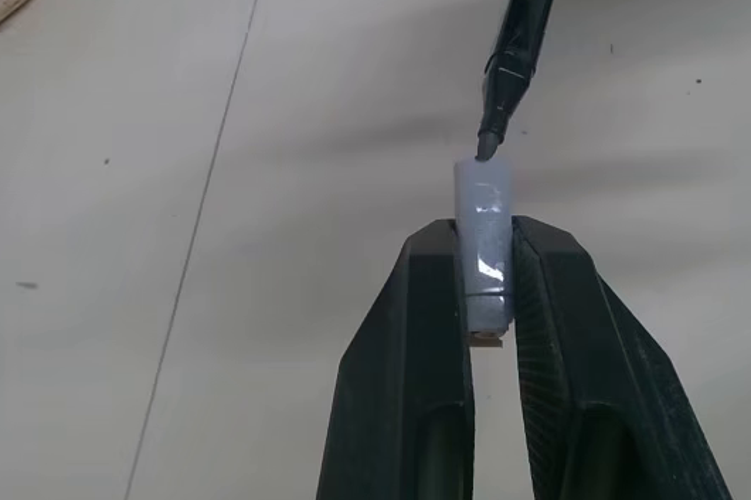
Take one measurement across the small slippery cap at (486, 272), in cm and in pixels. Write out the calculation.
Real size ≈ 3.1 cm
Edge pixels: (480, 161), (490, 339)
Apparent size = √((490 − 480)² + (339 − 161)²) = 178 px
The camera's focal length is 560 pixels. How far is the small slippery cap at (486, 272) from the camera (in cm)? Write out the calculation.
Distance = focal length × real size / apparent size = 560 × 3.1 / 178 = 9.8 cm
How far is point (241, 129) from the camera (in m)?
0.299
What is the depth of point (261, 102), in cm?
30.7
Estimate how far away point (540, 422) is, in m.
0.069
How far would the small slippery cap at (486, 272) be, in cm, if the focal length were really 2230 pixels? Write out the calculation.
Distance = focal length × real size / apparent size = 2230 × 3.1 / 178 = 38.8 cm
